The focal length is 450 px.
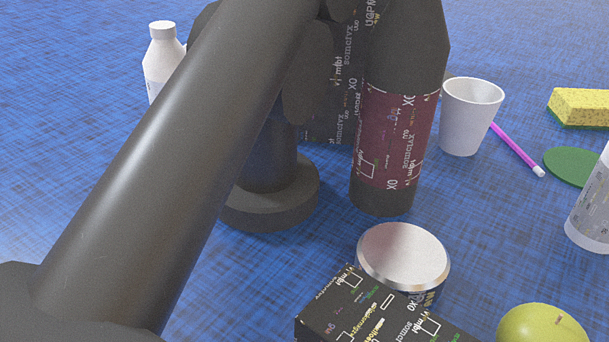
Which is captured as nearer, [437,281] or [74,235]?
[74,235]

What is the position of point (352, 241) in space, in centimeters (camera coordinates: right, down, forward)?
(5.0, 7.3, 46.7)

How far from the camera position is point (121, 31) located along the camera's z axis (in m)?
0.917

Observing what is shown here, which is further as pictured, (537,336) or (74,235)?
(537,336)

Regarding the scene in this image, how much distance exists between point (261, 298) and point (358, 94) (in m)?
0.285

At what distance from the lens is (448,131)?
587mm

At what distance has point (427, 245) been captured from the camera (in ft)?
1.372

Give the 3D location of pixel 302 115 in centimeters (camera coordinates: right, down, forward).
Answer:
(-0.2, -5.1, 41.4)

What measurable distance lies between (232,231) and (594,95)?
58.1cm

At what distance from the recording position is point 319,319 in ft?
0.938

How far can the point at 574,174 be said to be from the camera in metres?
0.571

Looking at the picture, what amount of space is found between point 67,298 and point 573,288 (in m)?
0.431

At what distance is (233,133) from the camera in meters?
0.279

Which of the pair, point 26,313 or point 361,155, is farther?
point 361,155

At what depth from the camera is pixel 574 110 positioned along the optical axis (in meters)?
0.651

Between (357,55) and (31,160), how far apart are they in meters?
0.420

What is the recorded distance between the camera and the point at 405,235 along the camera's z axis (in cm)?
42.8
